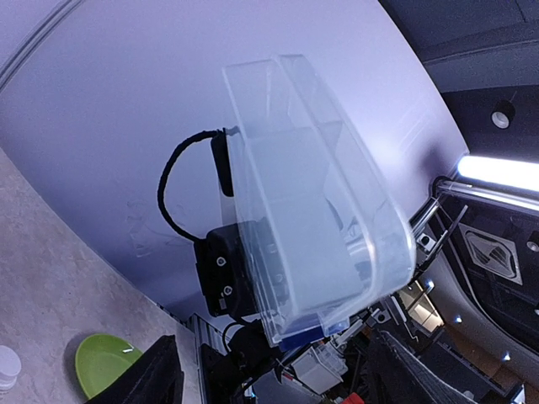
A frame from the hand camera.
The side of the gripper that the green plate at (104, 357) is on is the left.
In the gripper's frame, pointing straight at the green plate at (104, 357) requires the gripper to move down.
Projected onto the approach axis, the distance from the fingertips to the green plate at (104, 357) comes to 129 millimetres.
